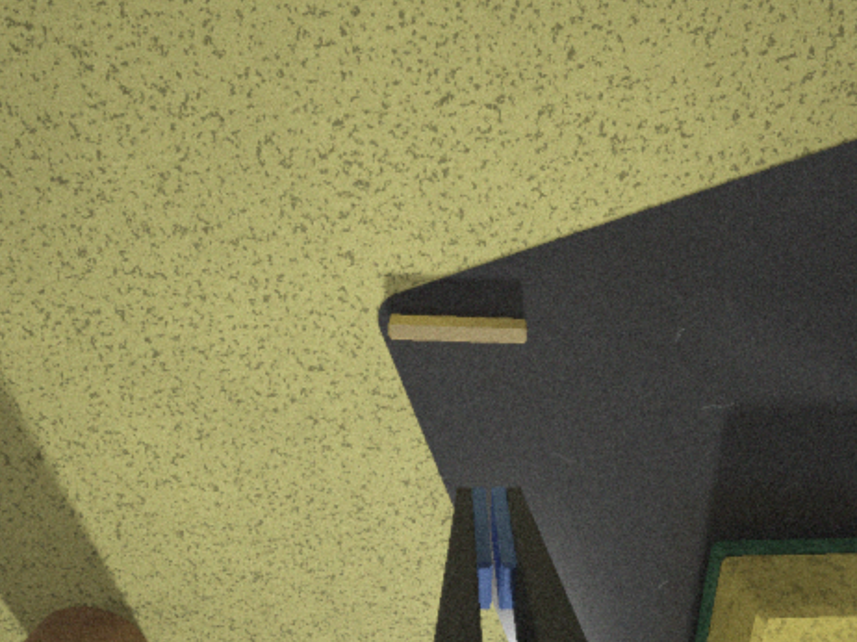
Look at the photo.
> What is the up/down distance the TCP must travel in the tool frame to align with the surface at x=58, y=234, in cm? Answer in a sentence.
The up/down move of the end effector in its own frame that lines it up with the surface at x=58, y=234 is 3.1 centimeters up.
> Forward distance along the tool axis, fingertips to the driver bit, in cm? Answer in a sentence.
Ignoring sideways offset, the driver bit is ahead of the fingertips along the gripper's pointing direction by 6.8 centimeters.
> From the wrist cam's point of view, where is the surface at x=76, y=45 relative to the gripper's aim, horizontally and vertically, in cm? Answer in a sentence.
To face the surface at x=76, y=45 head-on, the hand should translate 10.1 centimeters to the left and 7.9 centimeters up.
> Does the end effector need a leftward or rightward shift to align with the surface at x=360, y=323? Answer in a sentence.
Relative to the gripper, the surface at x=360, y=323 is on the left.
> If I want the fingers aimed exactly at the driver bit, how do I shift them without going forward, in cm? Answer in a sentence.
To aim the arm at the driver bit, jog it 0.4 centimeters to the left and 0.5 centimeters up.
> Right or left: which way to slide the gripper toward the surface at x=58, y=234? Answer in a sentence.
With respect to the fingers, the surface at x=58, y=234 is located on the left.
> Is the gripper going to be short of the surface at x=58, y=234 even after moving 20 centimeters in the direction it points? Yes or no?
No
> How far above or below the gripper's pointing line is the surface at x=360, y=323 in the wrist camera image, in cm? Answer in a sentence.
In the gripper's frame, the surface at x=360, y=323 sits relative to its pointing line, up or down, at 0.4 centimeters up.
